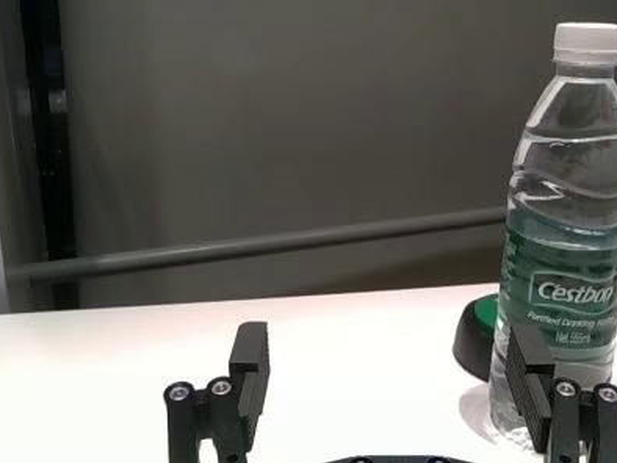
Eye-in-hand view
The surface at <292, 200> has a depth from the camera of 969 mm.
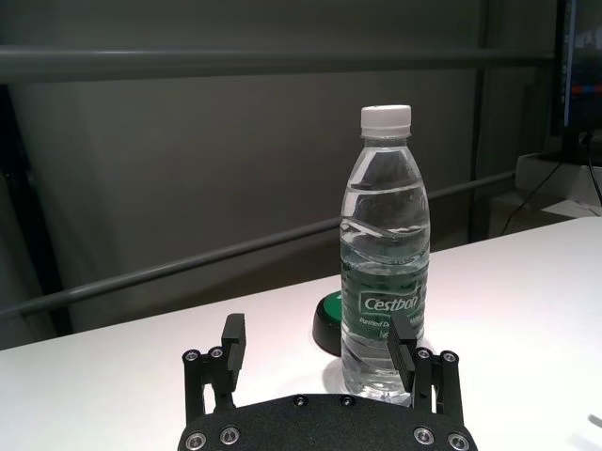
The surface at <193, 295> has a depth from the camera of 930 mm.
